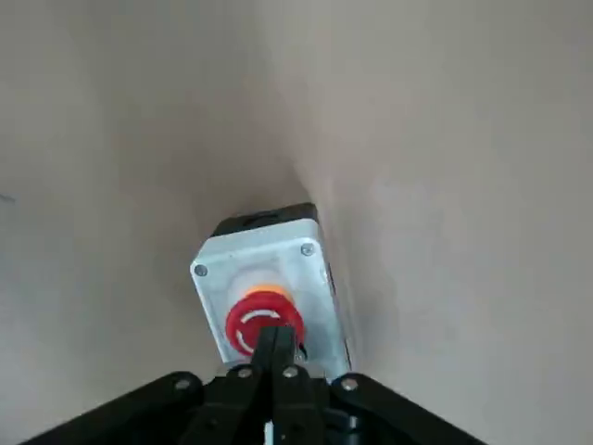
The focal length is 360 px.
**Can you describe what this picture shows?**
A black gripper reaches toward a red emergency-stop-style button on a light grey box with a black base, set against a plain pale surface.

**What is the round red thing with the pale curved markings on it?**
It is a red push button that looks like an emergency stop.

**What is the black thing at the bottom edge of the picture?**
A robot gripper

**Looking at this photo, what's the depth of the surface at (x=71, y=46), in cm?**
~21.6 cm

